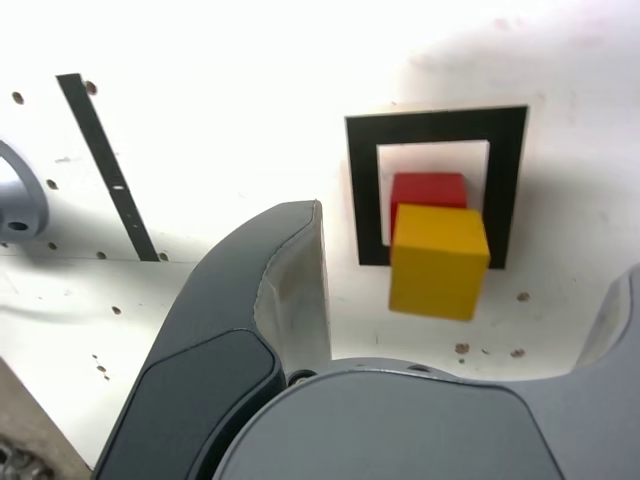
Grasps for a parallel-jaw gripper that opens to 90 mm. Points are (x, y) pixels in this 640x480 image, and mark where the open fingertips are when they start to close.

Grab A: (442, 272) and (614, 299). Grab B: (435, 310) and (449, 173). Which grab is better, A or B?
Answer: B

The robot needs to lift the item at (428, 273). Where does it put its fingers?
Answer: [[374, 241], [498, 252]]

